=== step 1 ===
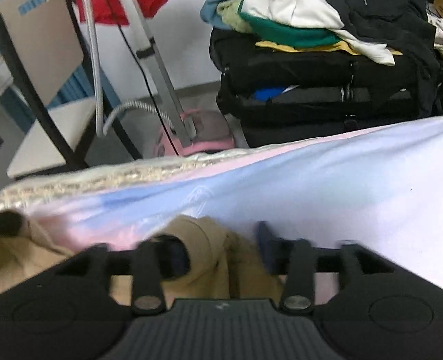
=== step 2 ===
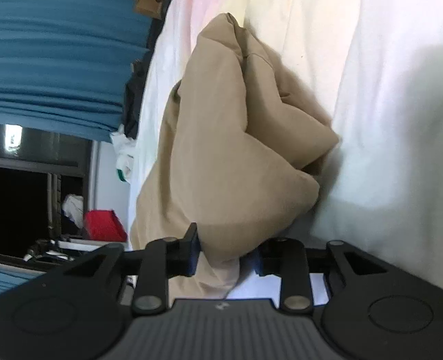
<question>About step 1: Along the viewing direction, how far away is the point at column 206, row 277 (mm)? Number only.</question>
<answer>123</answer>
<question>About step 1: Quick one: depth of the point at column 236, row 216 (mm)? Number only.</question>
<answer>175</answer>
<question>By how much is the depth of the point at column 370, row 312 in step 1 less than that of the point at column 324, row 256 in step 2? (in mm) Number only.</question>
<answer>33</answer>
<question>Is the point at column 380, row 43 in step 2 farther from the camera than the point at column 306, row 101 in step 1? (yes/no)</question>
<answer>no</answer>
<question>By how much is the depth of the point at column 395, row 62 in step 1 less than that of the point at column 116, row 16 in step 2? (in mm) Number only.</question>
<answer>602</answer>
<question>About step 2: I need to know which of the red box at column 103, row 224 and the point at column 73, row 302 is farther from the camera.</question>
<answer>red box at column 103, row 224</answer>
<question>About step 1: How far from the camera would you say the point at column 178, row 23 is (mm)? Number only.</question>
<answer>1038</answer>
